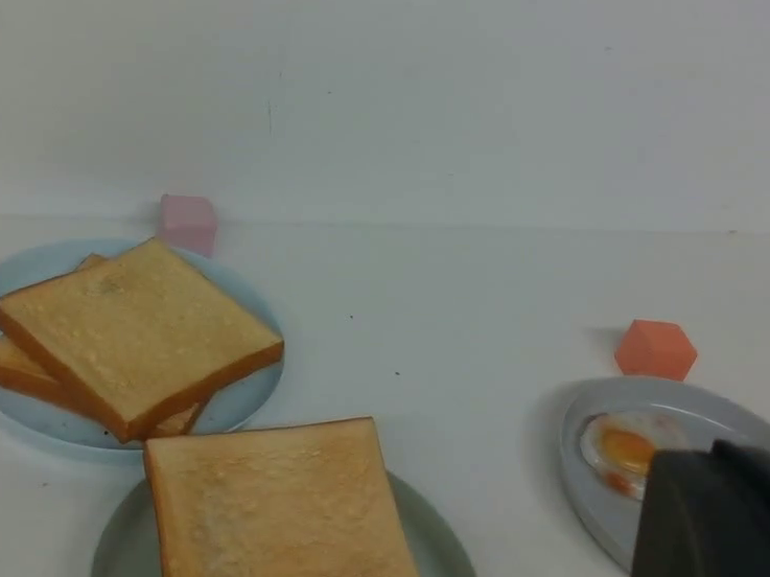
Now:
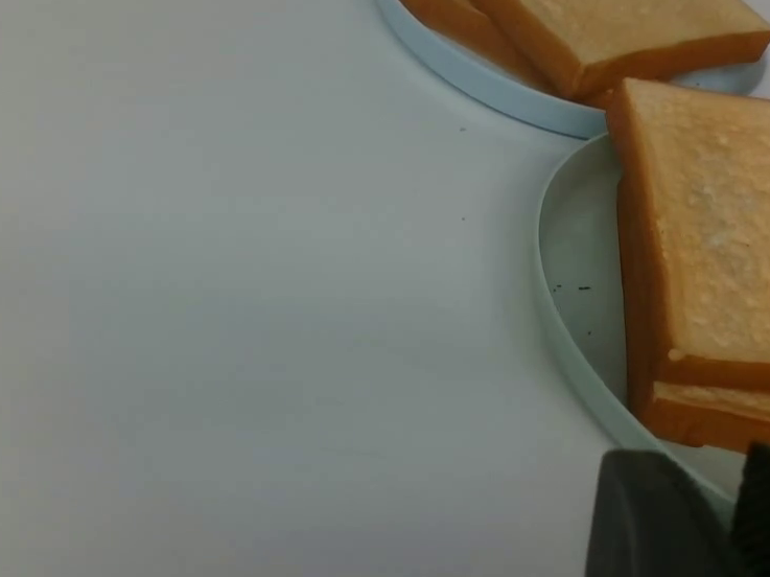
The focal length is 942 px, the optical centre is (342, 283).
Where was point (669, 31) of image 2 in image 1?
[197, 367]
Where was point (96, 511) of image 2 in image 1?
out of view
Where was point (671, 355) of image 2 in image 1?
out of view
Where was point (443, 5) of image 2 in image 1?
[23, 374]
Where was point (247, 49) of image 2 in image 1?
out of view
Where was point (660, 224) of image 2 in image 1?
[172, 564]
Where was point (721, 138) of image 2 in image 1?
[219, 474]
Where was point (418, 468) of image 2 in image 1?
out of view
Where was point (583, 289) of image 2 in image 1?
out of view
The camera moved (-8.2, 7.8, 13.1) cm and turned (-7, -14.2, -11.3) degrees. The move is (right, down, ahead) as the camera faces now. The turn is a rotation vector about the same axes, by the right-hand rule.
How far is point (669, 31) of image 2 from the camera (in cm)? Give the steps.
In image 1: (197, 367)
Lens distortion: small
Corrected for the turn = (197, 367) rotated by (7, 14.2, 11.3) degrees = (429, 245)
Parallax in x = 429 - 669 = -240 px
Pixels from centre = 429 - 342 = 87 px
Depth = (focal length · move right - pixels from centre · move ahead) / parallax = (942 · (-8.2) - 87 · 13.1) / (-240) = (-7724.4 - 1139.7) / (-240) = -8864.1 / (-240) = 36.9 cm
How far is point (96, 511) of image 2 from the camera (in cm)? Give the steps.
In image 1: out of view, so can't triangulate
Depth ≈ 22.1 cm
